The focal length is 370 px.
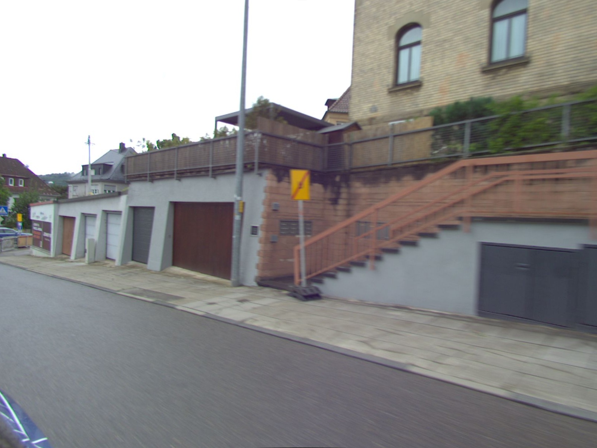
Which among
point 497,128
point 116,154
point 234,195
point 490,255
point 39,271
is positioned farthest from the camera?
point 116,154

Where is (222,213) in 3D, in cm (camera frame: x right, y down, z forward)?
(-228, -31, 1124)

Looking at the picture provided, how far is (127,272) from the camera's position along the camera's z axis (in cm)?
1338

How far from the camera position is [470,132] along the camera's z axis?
8811mm

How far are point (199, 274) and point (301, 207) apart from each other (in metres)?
4.20

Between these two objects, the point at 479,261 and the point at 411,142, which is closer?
the point at 479,261

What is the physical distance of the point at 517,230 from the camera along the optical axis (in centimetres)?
543

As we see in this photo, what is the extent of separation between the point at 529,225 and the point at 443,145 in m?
4.63

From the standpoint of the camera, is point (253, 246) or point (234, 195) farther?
point (234, 195)

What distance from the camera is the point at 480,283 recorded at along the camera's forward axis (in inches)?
228

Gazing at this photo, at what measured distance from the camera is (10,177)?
60.4m

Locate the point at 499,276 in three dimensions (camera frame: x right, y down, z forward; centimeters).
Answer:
(302, 77, 557)

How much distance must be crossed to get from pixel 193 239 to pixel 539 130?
999 cm

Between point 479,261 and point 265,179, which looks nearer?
point 479,261

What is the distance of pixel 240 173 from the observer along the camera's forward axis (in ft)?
31.5

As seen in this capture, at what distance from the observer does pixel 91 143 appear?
3346 centimetres

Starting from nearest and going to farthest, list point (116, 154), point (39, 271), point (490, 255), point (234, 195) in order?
point (490, 255) < point (234, 195) < point (39, 271) < point (116, 154)

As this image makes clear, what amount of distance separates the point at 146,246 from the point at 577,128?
14039 millimetres

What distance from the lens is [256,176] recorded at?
32.5 ft

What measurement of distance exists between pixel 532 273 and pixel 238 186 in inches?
265

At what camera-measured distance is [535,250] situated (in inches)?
207

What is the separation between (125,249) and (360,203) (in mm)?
10345

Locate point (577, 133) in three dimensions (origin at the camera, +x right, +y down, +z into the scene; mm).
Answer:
(5568, -1760, 7336)
